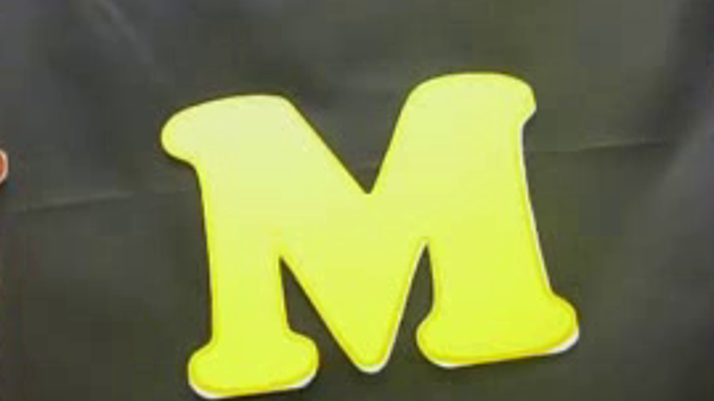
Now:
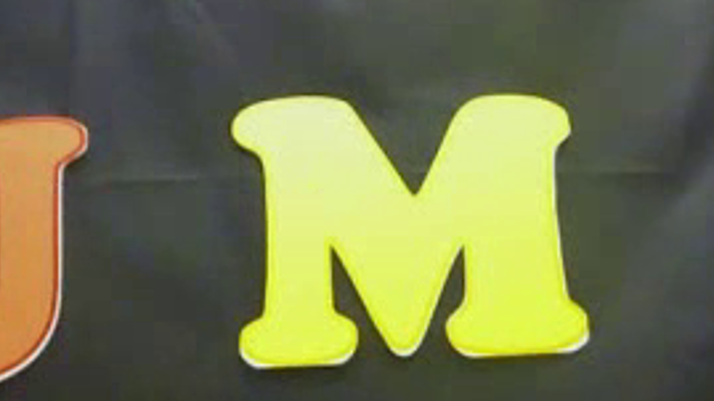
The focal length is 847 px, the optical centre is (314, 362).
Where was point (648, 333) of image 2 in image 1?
[645, 322]
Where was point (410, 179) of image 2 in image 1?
[361, 175]
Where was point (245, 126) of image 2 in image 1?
[176, 134]
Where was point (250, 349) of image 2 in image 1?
[202, 377]
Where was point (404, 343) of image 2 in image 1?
[371, 358]
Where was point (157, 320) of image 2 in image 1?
[99, 353]
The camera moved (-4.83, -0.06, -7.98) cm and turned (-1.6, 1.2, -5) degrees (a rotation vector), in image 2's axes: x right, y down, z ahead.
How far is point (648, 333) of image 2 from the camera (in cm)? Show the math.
In image 1: (645, 322)
Lens distortion: too large to triangulate
Estimated depth ≈ 75.7 cm
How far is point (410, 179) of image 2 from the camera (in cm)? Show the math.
In image 1: (361, 175)
Lens distortion: too large to triangulate
Estimated depth ≈ 76.3 cm
